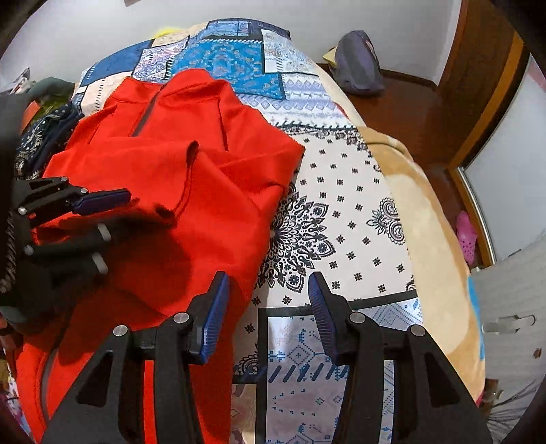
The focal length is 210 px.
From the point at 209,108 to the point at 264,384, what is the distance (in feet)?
1.005

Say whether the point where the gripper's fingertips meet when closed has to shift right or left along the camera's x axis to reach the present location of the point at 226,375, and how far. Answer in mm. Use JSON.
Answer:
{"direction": "left", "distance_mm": 27}

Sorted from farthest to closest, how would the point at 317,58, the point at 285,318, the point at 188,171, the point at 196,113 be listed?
the point at 317,58
the point at 196,113
the point at 188,171
the point at 285,318

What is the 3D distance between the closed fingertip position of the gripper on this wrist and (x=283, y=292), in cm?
3.5

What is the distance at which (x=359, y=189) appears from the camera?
0.186 meters

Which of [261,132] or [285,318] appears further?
[261,132]

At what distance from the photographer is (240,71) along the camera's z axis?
35.8 centimetres

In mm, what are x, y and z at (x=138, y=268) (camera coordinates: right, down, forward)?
(-97, 33, 137)

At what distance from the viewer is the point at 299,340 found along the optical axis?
137 millimetres

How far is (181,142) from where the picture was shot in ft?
0.588

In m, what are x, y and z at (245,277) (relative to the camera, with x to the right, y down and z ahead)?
(-0.014, 0.035, 0.139)

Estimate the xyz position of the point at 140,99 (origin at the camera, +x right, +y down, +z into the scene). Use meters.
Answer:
(-0.215, -0.216, 0.262)

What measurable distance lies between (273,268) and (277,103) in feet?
0.861

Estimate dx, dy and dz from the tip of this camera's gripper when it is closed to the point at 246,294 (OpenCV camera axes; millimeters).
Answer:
(-15, 10, 8)

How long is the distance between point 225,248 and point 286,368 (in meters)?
0.099

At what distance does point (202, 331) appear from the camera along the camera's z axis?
7.1 centimetres

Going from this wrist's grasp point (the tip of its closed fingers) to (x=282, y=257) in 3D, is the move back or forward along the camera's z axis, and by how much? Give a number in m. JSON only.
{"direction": "forward", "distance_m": 0.044}

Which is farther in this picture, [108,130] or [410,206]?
[108,130]

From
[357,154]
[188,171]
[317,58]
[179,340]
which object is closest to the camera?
[179,340]

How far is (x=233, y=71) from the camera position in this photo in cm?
35.7

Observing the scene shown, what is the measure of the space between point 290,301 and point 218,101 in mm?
264

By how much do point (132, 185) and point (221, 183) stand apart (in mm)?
101

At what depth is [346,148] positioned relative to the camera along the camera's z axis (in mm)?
214

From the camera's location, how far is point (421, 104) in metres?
1.020

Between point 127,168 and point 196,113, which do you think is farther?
point 196,113

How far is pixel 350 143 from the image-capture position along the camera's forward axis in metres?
0.219

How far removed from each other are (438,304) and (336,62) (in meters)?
1.398
